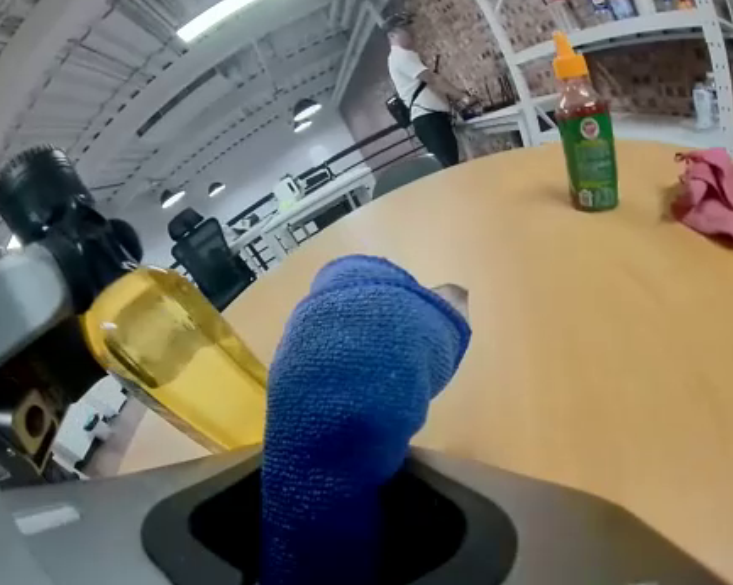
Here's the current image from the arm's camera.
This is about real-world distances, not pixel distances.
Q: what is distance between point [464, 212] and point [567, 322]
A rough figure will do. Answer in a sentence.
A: The vector from point [464, 212] to point [567, 322] has a length of 25 centimeters.
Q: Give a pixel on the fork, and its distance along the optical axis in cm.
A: I don't see the fork anywhere in the frame.
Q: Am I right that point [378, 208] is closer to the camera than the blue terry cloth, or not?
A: Nope
